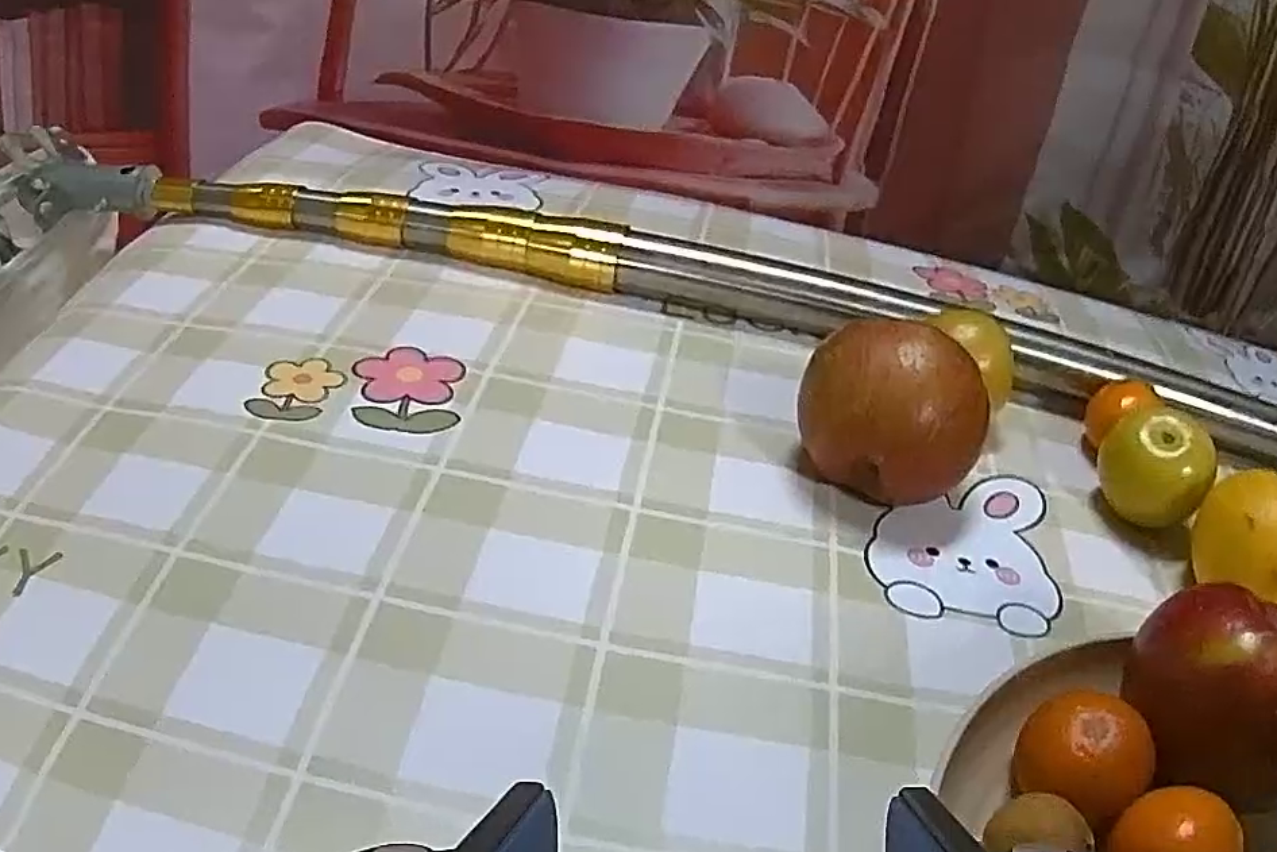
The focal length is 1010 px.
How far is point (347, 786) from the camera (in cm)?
22.7
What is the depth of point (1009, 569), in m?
0.339
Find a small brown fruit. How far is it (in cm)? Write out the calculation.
Position in the image: (888, 407)
Edges: (805, 370), (980, 448)
Size in the image = sqrt((980 - 805)^2 + (448 - 370)^2) = 192 px
Real size: about 6.4 cm
Depth = focal length * real size / size in the image = 1010 * 6.4 / 192 = 33.7 cm
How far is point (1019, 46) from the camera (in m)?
0.633
